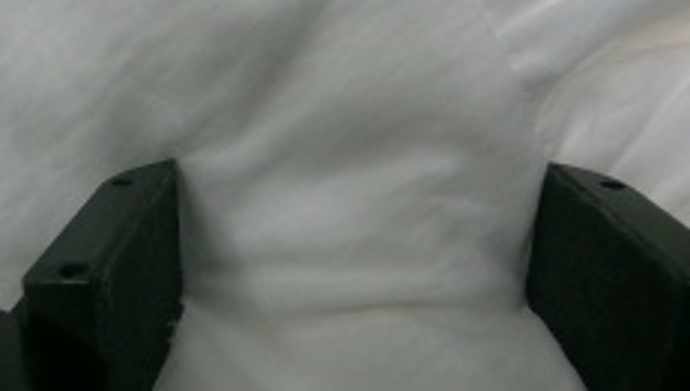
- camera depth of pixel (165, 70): 120 mm
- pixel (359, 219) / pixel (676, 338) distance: 47 mm
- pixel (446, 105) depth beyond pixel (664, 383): 36 mm
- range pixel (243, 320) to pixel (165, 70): 51 mm
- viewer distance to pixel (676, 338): 73 mm
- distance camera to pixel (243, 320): 101 mm
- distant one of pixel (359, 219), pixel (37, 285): pixel (359, 219)
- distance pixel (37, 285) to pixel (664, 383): 69 mm
